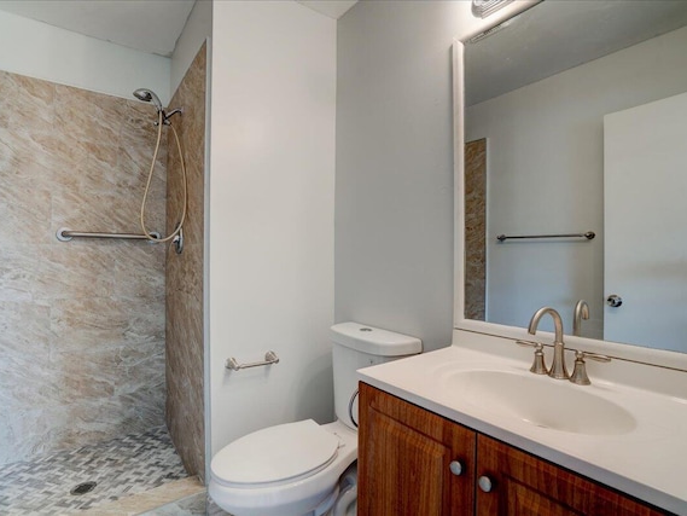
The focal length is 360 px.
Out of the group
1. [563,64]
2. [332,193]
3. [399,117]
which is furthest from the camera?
[332,193]

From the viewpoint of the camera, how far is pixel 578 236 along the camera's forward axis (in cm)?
109

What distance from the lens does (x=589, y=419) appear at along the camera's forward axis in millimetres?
886

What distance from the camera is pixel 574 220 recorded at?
1111 mm

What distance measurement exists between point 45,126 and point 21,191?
0.40m

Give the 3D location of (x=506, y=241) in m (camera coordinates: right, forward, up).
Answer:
(0.58, 1.28, 0.06)

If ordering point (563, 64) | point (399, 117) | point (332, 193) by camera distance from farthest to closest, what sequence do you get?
point (332, 193), point (399, 117), point (563, 64)

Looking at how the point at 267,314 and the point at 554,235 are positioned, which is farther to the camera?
the point at 267,314

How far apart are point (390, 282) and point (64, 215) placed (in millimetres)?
1953

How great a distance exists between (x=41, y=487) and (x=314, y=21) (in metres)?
2.72

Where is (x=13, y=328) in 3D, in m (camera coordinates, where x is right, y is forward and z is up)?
(-1.81, 1.99, -0.39)

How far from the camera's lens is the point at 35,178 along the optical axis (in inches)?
80.5

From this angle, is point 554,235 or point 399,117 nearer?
point 554,235

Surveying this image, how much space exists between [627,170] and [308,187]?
1330 millimetres

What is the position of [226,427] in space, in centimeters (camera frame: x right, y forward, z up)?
(-52, 161, -76)

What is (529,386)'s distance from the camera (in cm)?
100

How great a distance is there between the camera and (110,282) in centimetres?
226

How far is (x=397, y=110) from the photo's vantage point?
160 centimetres

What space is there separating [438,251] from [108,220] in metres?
2.04

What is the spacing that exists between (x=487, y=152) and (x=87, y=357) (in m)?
2.46

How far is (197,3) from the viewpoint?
1.85 m

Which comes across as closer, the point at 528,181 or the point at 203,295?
the point at 528,181

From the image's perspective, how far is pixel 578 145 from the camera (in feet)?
3.62
